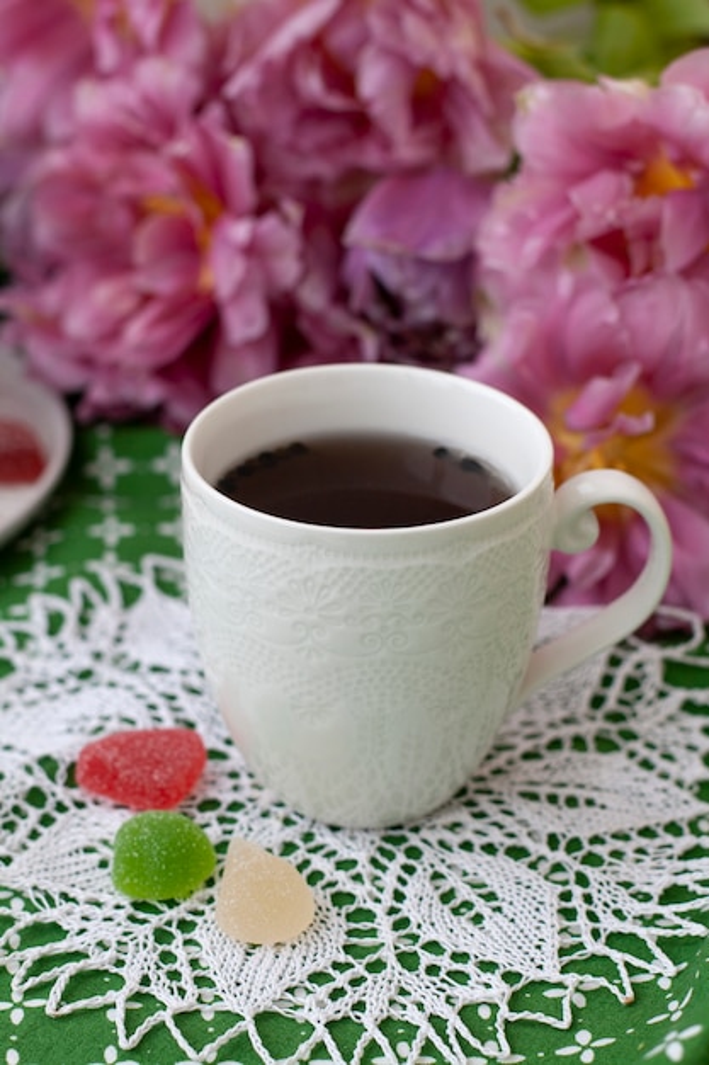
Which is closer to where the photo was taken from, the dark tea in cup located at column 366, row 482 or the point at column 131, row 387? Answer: dark tea in cup located at column 366, row 482
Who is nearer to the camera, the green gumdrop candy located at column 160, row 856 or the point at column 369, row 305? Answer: green gumdrop candy located at column 160, row 856
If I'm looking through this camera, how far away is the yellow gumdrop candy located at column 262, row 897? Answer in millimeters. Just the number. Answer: 437
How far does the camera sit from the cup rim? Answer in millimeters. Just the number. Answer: 420
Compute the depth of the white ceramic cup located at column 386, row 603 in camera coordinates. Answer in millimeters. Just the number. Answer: 420
